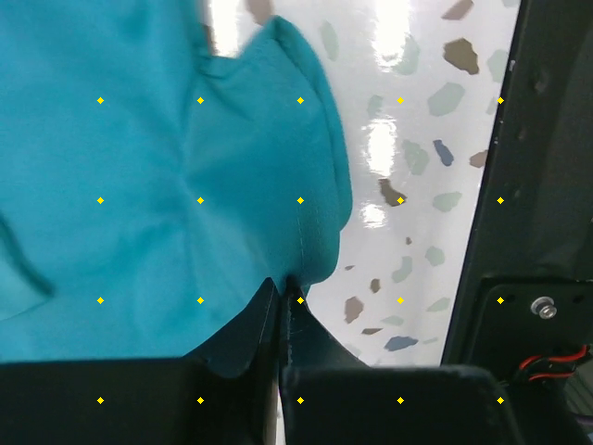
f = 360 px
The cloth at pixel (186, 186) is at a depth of 8 inches.
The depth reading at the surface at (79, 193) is 8 inches.
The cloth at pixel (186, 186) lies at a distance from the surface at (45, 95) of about 3 inches.
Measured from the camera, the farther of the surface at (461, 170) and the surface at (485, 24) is the surface at (461, 170).
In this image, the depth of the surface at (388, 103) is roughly 7 inches.
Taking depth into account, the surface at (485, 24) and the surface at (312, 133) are 4 inches apart.
